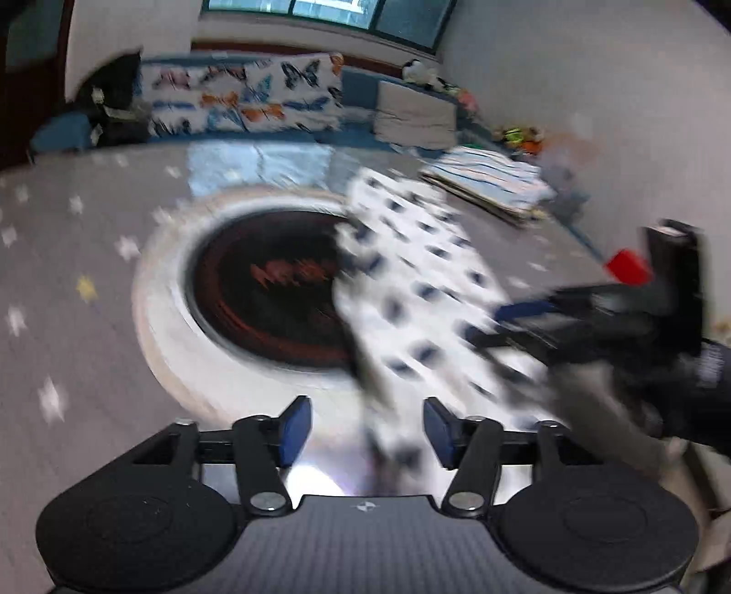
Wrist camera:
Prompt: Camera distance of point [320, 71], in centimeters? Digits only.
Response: 151.3

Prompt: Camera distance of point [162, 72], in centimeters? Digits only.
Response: 115.3

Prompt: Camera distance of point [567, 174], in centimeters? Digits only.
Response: 157.5

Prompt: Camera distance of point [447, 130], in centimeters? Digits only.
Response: 201.0

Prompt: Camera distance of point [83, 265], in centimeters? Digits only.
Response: 23.1

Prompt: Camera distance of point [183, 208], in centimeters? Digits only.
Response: 32.5

